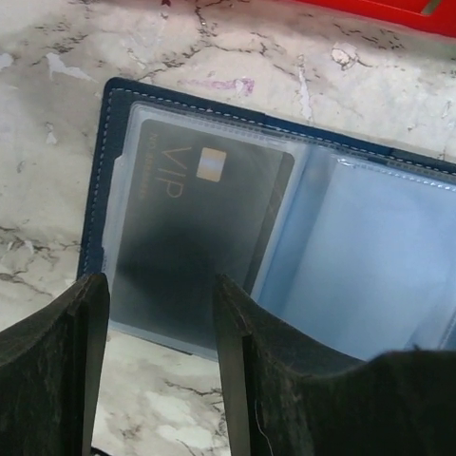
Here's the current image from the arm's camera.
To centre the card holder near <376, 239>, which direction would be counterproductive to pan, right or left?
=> left
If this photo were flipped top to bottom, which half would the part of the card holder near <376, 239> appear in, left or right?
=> right
